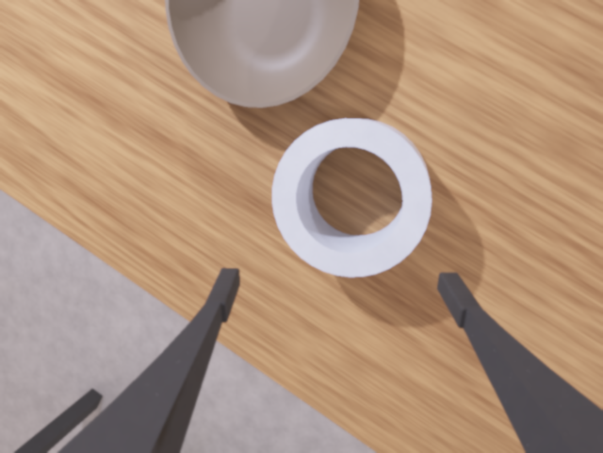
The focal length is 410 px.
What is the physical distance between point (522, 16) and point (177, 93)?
0.884 feet

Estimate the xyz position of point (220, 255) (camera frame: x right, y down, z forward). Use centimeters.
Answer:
(-7.5, 2.7, 38.0)

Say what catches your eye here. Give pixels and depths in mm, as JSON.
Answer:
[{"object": "bowl", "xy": [260, 45], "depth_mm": 319}]

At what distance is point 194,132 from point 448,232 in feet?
0.76

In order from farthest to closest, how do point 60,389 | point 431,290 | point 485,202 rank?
point 60,389 > point 431,290 > point 485,202

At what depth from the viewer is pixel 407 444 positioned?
1.229 feet

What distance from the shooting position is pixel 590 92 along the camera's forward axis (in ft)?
0.89

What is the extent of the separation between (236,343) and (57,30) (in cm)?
33.5

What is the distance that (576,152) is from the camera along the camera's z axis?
282 mm

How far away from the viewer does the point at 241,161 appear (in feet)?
1.15

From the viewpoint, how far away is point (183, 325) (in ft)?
5.17

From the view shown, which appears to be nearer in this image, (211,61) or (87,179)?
(211,61)

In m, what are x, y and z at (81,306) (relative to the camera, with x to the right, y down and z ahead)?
(-0.920, 0.333, 1.698)

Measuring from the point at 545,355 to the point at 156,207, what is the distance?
0.36 metres

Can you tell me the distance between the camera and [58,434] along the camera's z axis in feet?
5.15

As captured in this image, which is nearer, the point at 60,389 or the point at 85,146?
the point at 85,146

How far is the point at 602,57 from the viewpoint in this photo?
265mm

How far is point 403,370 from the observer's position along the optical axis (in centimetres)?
35.8
